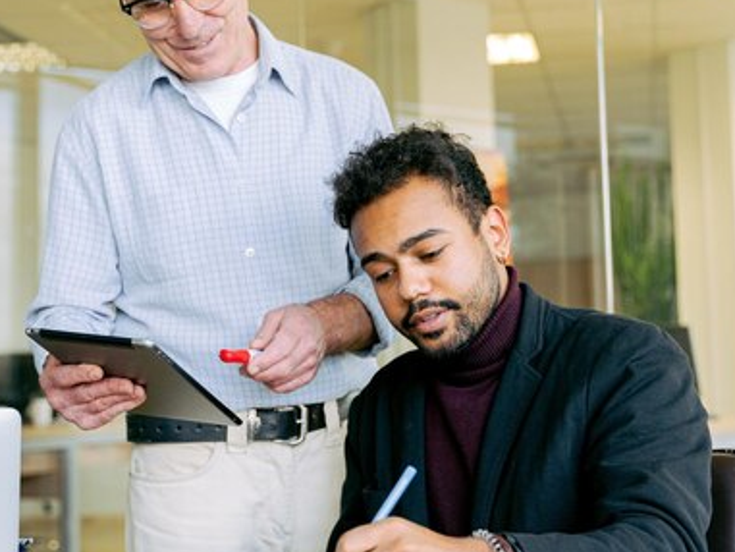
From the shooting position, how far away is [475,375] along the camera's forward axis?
1755mm

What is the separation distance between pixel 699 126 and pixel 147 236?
3.33 m

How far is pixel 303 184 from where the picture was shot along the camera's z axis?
2.18 m

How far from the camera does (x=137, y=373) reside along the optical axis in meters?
1.71

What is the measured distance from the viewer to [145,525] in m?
2.08

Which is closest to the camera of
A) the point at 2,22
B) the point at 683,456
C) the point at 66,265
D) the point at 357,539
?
the point at 357,539

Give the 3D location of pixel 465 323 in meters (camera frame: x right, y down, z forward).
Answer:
(0.12, 0.06, 1.72)

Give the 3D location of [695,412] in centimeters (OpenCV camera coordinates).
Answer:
(35, 15, 157)

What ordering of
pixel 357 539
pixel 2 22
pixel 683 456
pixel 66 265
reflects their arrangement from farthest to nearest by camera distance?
pixel 2 22 > pixel 66 265 > pixel 683 456 > pixel 357 539

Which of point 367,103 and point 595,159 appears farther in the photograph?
point 595,159

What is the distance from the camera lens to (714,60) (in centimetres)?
492

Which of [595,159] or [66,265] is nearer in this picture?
[66,265]

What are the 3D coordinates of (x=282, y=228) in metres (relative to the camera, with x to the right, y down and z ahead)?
(-0.13, -0.07, 2.16)

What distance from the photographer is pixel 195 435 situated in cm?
205

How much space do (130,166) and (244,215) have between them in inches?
7.3

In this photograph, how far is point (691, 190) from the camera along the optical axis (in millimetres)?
5166

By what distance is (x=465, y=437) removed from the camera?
5.72 feet

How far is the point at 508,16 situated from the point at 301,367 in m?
3.56

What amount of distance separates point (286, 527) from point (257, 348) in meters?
0.37

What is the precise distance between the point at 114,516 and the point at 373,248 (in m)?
3.66

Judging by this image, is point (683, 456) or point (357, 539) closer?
point (357, 539)

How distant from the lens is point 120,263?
216cm

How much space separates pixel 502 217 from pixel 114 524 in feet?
11.8
